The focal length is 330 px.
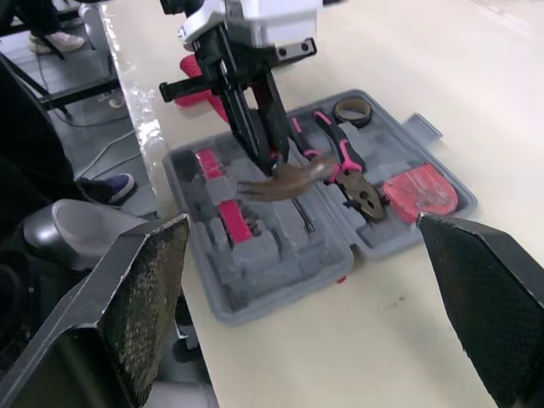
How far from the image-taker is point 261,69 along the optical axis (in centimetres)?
22.8

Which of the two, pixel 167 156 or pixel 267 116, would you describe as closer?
pixel 267 116

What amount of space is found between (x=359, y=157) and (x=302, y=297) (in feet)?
0.50

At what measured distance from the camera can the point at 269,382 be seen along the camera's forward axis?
229mm

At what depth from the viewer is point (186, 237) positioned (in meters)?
0.10

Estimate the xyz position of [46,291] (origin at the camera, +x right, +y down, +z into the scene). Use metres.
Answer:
(-0.218, 0.083, 0.318)

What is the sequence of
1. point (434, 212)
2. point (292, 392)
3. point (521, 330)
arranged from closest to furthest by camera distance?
1. point (521, 330)
2. point (292, 392)
3. point (434, 212)

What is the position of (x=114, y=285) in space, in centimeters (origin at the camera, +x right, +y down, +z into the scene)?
(-2.9, 1.5, 6.0)

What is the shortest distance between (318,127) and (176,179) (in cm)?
16.2

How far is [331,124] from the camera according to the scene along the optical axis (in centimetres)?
36.1

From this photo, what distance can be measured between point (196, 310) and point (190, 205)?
9.8 cm

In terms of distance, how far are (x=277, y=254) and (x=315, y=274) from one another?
0.04 metres

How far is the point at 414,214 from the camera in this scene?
28.5cm

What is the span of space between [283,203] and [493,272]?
0.24 m

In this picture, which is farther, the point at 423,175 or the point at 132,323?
the point at 423,175

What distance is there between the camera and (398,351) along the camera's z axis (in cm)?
23.6

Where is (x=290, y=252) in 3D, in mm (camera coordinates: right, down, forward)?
(15, 39, 279)

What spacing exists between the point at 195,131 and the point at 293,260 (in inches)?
8.34

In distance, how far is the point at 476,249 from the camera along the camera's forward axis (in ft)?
0.24

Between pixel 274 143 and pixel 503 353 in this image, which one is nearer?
pixel 503 353

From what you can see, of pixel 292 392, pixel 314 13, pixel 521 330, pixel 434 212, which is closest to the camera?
pixel 521 330

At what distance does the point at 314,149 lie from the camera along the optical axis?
346 mm

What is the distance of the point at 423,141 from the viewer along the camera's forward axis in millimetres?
346
